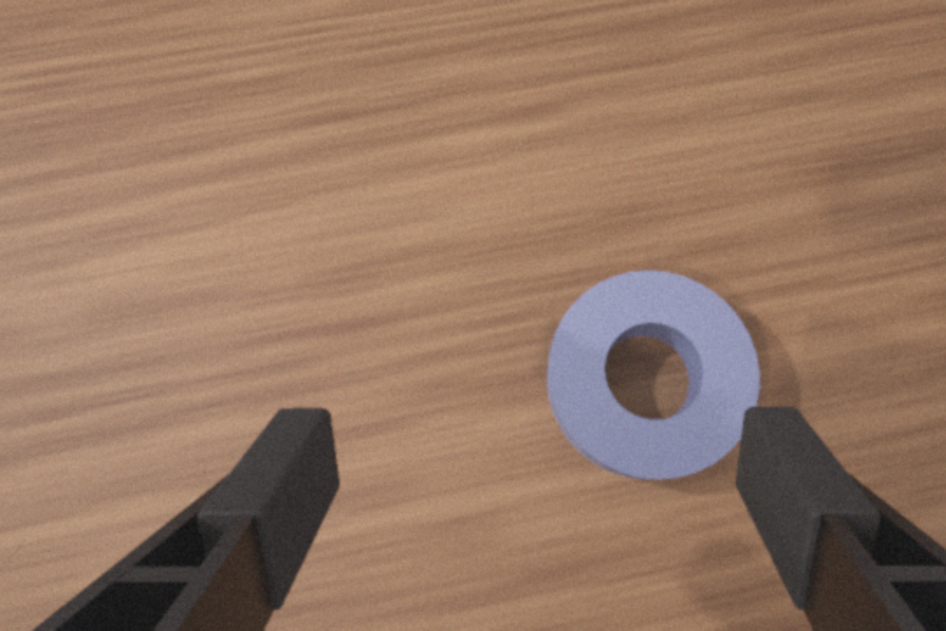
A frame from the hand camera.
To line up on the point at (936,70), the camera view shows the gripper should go up.
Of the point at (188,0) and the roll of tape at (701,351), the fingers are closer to the roll of tape.
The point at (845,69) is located 22 cm from the end effector's fingertips.
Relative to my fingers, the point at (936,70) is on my right.
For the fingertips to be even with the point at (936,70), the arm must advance 17 cm.
